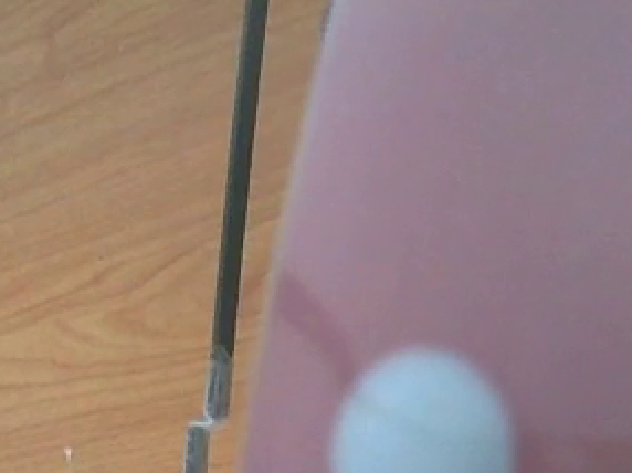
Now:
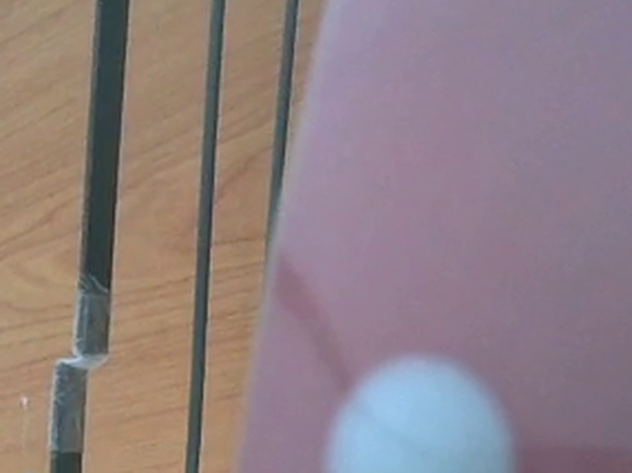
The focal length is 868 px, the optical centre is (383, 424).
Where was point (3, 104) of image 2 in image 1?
[51, 171]
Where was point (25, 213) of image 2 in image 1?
[72, 274]
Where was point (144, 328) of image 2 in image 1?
[195, 386]
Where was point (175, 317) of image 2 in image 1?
hidden
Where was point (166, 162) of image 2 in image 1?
[219, 232]
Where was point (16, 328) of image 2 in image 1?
[61, 383]
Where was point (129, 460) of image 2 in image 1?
out of view
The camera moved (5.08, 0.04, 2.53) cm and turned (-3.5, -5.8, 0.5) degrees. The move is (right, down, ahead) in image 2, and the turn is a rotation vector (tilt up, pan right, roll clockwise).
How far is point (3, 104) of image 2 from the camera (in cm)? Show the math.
Same point in image 1: (51, 171)
Lens distortion: small
Without the rotation = (51, 171) rotated by (3.5, 5.8, -0.5) degrees = (141, 124)
Parallax in x = 141 - 3 = 138 px
Pixels from centre = 141 - 383 = -242 px
Depth = (focal length × move right - pixels from centre × move ahead) / parallax = (868 × 5.08 - (-242) × 2.53) / 138 = (4409.44 - (-612.26)) / 138 = 5021.7 / 138 = 36.4 cm
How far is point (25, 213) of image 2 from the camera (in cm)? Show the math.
Same point in image 1: (72, 274)
Lens distortion: small
Without the rotation = (72, 274) rotated by (3.5, 5.8, -0.5) degrees = (163, 226)
Parallax in x = 163 - 25 = 138 px
Pixels from centre = 163 - 383 = -220 px
Depth = (focal length × move right - pixels from centre × move ahead) / parallax = (868 × 5.08 - (-220) × 2.53) / 138 = (4409.44 - (-556.6)) / 138 = 4966.04 / 138 = 36.0 cm
